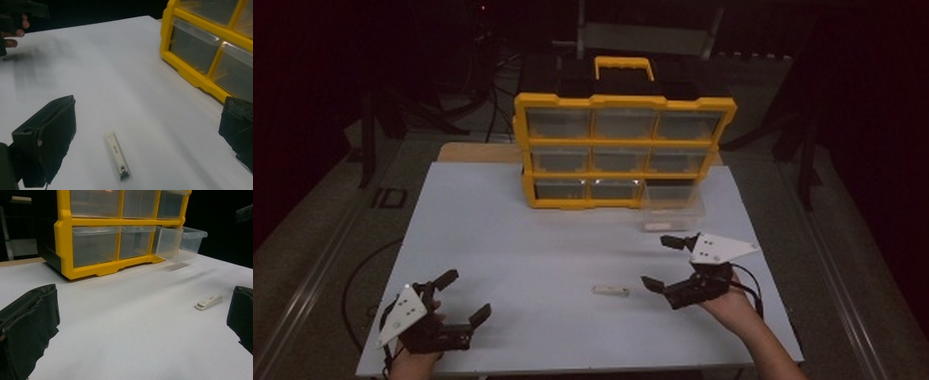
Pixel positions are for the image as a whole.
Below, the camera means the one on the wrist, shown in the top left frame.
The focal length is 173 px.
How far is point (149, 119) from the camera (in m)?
0.28
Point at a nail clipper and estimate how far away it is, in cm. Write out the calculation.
Location: (116, 155)
Edge pixels: (108, 133), (125, 178)
Size in pixels = sqrt((125 - 108)**2 + (178 - 133)**2) = 48 px
Actual size ~ 6.4 cm
Distance from the camera = focal length * actual size / size in pixels = 173 * 6.4 / 48 = 23.1 cm
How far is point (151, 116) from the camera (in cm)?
28.7
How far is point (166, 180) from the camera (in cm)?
21.2
